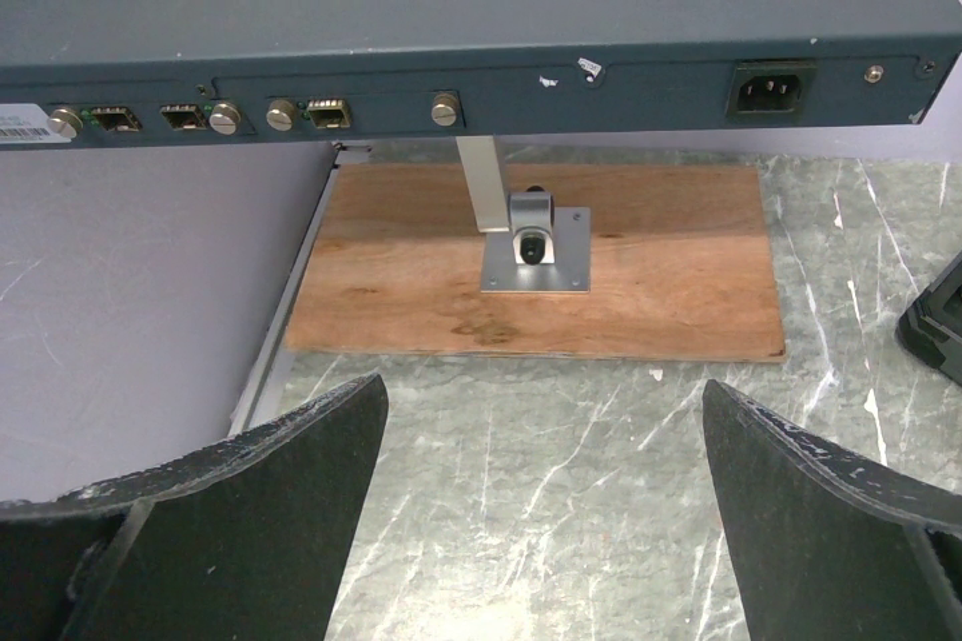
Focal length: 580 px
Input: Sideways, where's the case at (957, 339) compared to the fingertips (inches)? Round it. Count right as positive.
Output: +12
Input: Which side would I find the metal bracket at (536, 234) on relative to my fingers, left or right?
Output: left
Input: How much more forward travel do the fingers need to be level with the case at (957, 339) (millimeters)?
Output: 194
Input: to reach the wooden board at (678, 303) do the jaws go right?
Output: yes
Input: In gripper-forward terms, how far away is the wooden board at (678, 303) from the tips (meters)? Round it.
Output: 0.26
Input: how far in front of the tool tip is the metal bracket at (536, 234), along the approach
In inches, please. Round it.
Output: 12
